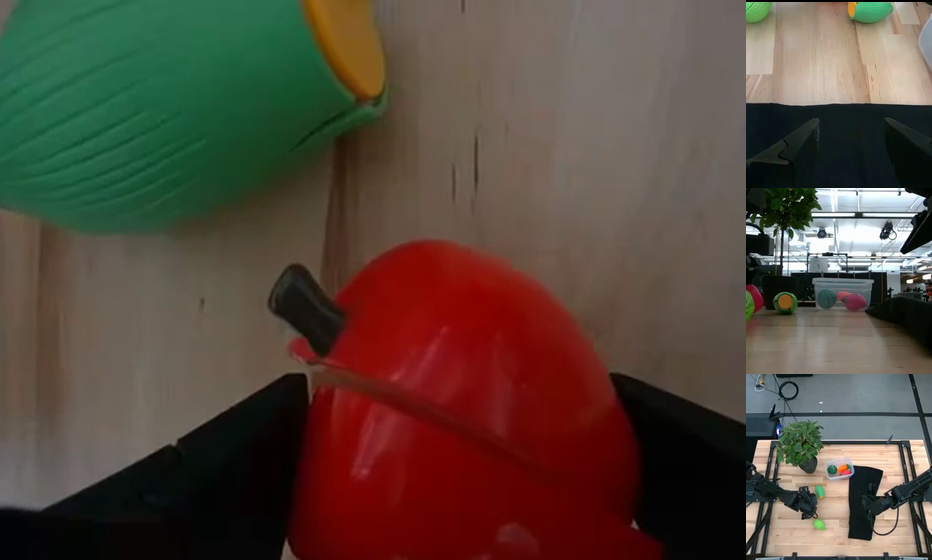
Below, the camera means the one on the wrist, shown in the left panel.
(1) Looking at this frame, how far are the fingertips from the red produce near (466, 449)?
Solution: I'd put it at 3.7 centimeters.
